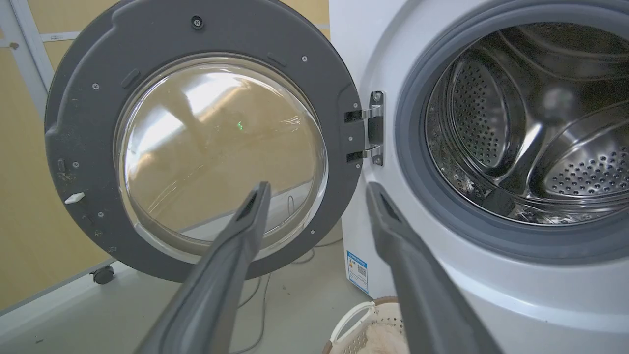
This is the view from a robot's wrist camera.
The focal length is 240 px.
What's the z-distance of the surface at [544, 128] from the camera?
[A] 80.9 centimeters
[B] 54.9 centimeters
B
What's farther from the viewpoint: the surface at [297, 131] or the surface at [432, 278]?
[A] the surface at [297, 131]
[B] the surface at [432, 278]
A
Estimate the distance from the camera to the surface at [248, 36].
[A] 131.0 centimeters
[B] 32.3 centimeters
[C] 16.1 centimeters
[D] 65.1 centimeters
B
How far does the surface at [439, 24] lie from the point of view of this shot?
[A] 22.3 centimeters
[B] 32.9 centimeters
B
